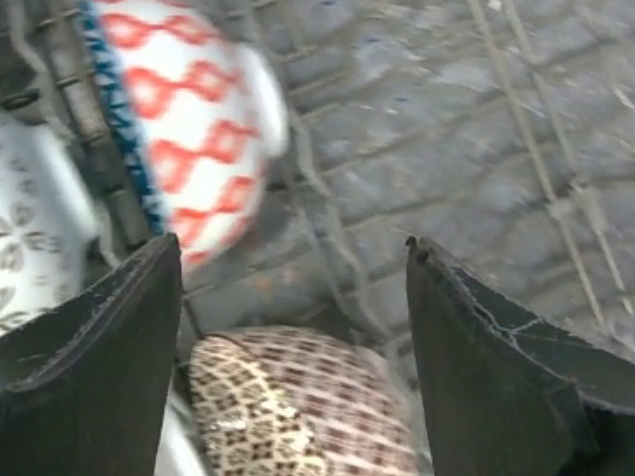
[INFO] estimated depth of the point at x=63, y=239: 23.2 centimetres
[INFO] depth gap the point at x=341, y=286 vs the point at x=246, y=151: 10.2 centimetres
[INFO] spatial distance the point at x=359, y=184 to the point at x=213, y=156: 12.2 centimetres
